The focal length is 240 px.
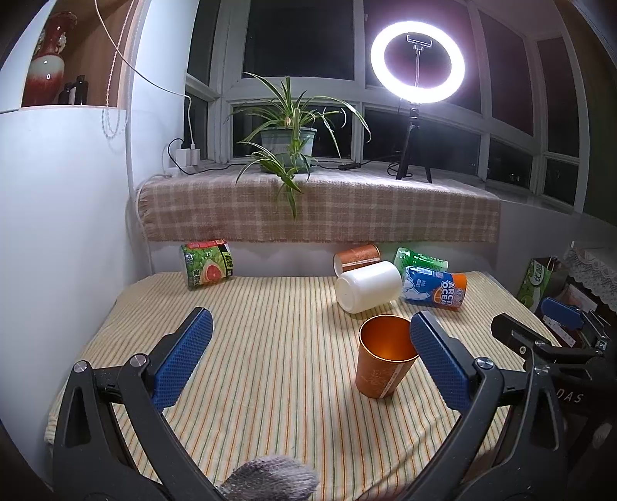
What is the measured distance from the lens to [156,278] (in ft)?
1.447

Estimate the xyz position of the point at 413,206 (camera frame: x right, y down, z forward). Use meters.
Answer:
(0.232, -0.081, 0.485)

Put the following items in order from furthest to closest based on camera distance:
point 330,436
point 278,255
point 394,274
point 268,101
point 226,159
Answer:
point 226,159
point 268,101
point 278,255
point 394,274
point 330,436

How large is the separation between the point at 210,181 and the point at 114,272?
30.0cm

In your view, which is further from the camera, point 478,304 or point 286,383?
point 478,304

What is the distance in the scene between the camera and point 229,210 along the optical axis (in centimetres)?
47.1

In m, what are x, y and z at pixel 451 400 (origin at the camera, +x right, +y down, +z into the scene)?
(0.051, 0.056, 0.059)

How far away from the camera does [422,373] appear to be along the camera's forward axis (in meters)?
0.253

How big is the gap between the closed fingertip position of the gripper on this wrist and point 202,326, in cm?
6.1

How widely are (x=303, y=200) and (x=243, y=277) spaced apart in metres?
0.200

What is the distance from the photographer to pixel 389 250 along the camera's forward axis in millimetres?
520

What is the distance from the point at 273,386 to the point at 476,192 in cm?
61.8

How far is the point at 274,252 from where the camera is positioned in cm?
51.6

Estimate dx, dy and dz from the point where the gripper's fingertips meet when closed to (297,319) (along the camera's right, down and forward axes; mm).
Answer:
(-17, 87, 233)

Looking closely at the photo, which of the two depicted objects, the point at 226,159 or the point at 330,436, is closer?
the point at 330,436

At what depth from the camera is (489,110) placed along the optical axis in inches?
40.59

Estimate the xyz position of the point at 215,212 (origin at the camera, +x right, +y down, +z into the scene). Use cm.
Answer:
(-19.6, -6.5, 46.9)

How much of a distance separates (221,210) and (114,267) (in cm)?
28.3

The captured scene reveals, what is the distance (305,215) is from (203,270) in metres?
0.232

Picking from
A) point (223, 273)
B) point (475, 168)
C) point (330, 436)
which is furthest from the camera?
point (475, 168)

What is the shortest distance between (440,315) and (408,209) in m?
0.237

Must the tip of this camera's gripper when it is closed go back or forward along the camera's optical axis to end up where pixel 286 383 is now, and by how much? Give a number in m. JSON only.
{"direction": "forward", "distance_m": 0.118}

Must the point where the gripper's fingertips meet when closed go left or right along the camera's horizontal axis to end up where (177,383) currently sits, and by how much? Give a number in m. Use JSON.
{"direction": "left", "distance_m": 0.046}

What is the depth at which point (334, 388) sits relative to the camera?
244 mm

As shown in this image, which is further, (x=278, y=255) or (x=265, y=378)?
(x=278, y=255)

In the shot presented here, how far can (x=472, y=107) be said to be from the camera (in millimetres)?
1068

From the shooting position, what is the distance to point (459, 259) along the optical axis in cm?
54.7
